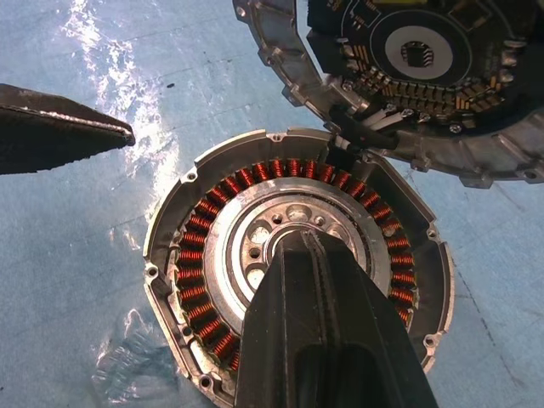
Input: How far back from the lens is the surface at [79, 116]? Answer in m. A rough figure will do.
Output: Around 0.09 meters.
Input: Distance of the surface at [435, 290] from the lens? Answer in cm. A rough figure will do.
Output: Around 11 centimeters.
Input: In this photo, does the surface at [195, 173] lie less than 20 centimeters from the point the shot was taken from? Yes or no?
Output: Yes.
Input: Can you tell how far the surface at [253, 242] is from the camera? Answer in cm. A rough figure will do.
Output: Around 11 centimeters.
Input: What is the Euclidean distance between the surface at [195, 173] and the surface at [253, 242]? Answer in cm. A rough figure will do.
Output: Around 3 centimeters.
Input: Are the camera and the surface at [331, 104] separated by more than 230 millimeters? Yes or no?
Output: No.
